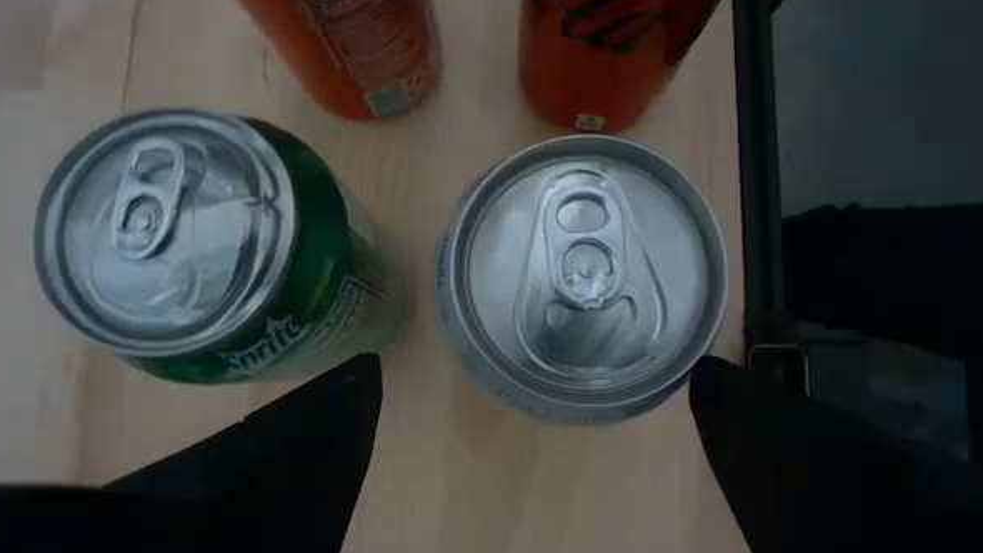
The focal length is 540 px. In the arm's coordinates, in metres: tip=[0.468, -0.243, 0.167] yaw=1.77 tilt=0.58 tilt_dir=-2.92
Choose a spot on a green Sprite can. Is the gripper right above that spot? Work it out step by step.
Green Sprite can: pixel (189, 250)
Where the gripper would land: (541, 382)
Gap right in the picture ≈ -0.070 m
Gap up in the picture ≈ 0.024 m
Picture right, in the arm's axes = (cos(yaw), sin(yaw)) = (cos(1.77), sin(1.77)) = (-0.198, 0.980)
Picture up, in the arm's axes = (-sin(yaw), cos(yaw)) = (-0.980, -0.198)
Move = gap right · picture right + gap up · picture up = -0.070 · (-0.198, 0.980) + 0.024 · (-0.980, -0.198) = (-0.010, -0.073) m
Target = tip + move = (0.468, -0.243) + (-0.010, -0.073) = (0.458, -0.316) m
Length of the move = √((-0.010)² + (-0.073)²) = 0.074 m
Lined up (within 0.02 m)? 0.074 ≥ 0.02, so no
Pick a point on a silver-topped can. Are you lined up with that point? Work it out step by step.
Silver-topped can: pixel (588, 275)
Where the gripper would land: (541, 382)
Gap right in the picture ≈ 0.008 m
Gap up in the picture ≈ 0.019 m
Picture right, in the arm's axes = (cos(yaw), sin(yaw)) = (cos(1.77), sin(1.77)) = (-0.198, 0.980)
Picture up, in the arm's axes = (-sin(yaw), cos(yaw)) = (-0.980, -0.198)
Move = gap right · picture right + gap up · picture up = 0.008 · (-0.198, 0.980) + 0.019 · (-0.980, -0.198) = (-0.020, 0.004) m
Target = tip + move = (0.468, -0.243) + (-0.020, 0.004) = (0.448, -0.239) m
Length of the move = √((-0.020)² + 0.004²) = 0.02040 m
Lined up (within 0.02 m)? 0.02040 ≥ 0.02, so no
